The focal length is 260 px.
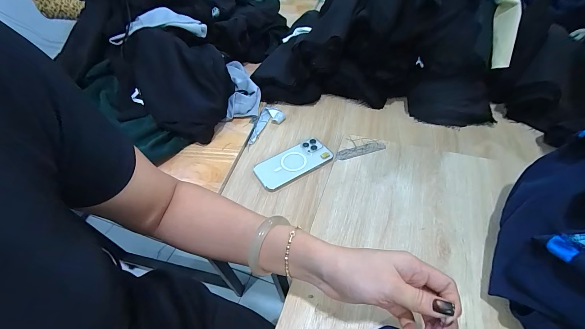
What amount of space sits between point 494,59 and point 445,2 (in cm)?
18.0

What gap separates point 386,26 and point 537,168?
39.3 cm

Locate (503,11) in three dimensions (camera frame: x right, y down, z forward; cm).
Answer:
(41.7, -30.2, 51.7)

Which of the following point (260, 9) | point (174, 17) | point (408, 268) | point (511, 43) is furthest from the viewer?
point (260, 9)

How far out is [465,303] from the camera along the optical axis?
323 millimetres

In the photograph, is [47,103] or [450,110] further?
[450,110]

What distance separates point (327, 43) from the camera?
603mm

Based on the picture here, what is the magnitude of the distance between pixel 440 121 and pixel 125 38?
791 mm

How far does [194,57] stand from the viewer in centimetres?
61.5

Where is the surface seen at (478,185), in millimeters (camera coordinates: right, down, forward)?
(313, 35, 440)

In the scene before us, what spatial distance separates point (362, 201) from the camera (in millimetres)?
440

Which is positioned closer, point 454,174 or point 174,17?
point 454,174

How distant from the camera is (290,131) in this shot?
0.636 m

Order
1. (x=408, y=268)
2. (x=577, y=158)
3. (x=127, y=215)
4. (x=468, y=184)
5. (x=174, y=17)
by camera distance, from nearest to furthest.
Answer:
(x=408, y=268), (x=127, y=215), (x=577, y=158), (x=468, y=184), (x=174, y=17)

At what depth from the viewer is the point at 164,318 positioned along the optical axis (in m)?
0.339

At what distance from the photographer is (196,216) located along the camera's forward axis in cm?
30.9

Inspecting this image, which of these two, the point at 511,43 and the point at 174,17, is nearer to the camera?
the point at 511,43

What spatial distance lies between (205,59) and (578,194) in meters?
0.672

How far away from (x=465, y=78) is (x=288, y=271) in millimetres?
564

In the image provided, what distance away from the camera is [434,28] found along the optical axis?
506 millimetres

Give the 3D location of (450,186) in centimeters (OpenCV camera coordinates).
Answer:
(26.6, 3.7, 44.2)

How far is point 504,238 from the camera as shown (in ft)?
1.087

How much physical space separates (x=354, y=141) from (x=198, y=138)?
13.62 inches
